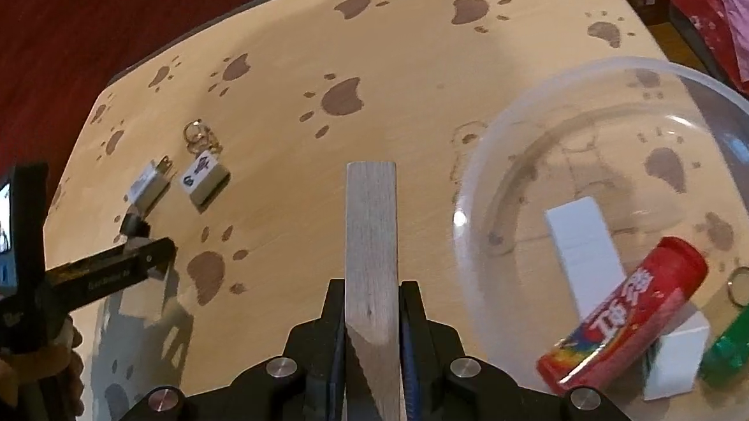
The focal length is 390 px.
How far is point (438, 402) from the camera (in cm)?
7.2
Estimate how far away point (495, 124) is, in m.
0.22
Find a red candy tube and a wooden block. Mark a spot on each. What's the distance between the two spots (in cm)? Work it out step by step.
Red candy tube: pixel (621, 330), depth ~ 13.3 cm
Wooden block: pixel (373, 286), depth ~ 10.2 cm
Gap in the image plane ~ 10.7 cm
Depth gap = 13.3 - 10.2 = 3.1 cm
Total distance = sqrt(gap in the image plane**2 + depth gap**2) = sqrt(10.7**2 + 3.1**2) = 11.1 cm
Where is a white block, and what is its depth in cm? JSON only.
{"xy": [670, 364], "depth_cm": 13.5}
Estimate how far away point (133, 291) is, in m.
0.30
